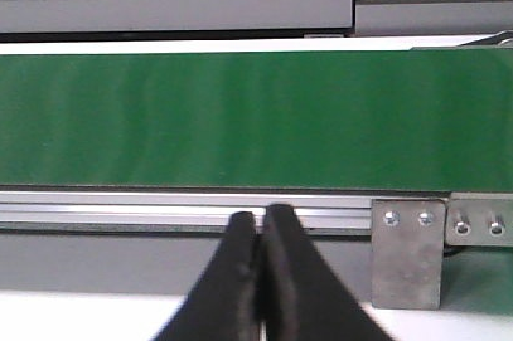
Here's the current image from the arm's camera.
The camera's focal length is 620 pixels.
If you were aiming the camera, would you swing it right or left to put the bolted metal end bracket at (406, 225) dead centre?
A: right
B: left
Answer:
A
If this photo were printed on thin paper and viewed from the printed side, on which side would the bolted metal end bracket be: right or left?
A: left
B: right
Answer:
B
